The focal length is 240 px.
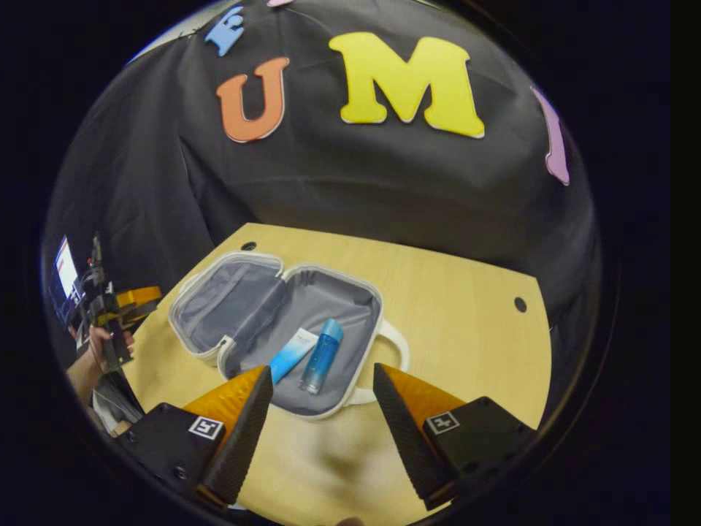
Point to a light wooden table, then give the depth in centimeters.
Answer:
[451,292], 52.9 centimeters

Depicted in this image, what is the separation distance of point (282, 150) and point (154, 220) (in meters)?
0.499

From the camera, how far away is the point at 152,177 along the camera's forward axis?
20.28 inches

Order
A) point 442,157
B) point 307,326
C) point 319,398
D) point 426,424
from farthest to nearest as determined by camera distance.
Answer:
1. point 442,157
2. point 307,326
3. point 319,398
4. point 426,424

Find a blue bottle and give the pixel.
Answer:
(320,355)

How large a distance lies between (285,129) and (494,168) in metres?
0.579

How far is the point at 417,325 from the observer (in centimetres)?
45.8

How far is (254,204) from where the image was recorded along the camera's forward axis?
27.86 inches

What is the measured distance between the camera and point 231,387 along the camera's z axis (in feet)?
0.322

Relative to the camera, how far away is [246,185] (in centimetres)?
66.2

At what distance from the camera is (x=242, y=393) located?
0.094 m

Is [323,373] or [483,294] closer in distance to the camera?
[323,373]

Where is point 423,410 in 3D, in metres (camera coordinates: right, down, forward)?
(0.037, 0.074, 0.087)

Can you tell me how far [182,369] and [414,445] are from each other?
0.486m

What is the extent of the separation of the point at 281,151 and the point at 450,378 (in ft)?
2.470

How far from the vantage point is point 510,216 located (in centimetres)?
57.8

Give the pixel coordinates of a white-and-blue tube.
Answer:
(290,355)

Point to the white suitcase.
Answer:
[196, 340]

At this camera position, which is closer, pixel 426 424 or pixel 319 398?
pixel 426 424

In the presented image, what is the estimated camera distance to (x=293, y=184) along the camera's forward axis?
2.253ft

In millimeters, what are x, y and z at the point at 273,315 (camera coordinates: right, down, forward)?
(-144, 110, 426)
